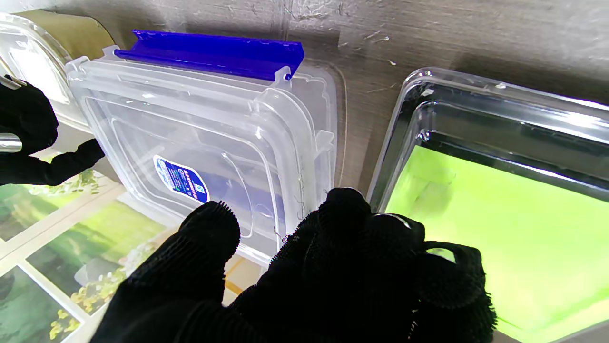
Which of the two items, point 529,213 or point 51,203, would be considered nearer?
point 529,213

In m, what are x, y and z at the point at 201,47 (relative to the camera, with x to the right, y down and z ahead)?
(-0.064, -0.089, 0.173)

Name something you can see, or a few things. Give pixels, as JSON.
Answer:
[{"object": "black-rimmed clear tray", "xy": [495, 156]}]

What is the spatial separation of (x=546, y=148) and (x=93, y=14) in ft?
1.205

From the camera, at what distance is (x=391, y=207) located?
0.493 ft

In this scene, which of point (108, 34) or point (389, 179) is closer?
point (389, 179)

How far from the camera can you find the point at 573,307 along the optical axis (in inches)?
5.18

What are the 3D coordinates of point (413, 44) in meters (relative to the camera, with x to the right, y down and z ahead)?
(0.063, -0.074, 0.140)

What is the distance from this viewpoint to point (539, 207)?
0.109 meters

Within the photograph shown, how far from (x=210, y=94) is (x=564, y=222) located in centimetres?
17.6

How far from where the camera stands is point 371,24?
143 mm

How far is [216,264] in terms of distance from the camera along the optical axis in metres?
0.099

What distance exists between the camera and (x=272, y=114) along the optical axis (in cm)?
12.8

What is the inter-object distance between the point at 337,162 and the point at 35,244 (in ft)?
1.855

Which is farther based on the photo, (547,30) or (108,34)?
(108,34)

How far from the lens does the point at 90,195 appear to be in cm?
54.6

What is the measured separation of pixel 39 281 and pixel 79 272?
58 mm

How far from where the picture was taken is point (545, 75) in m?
0.121
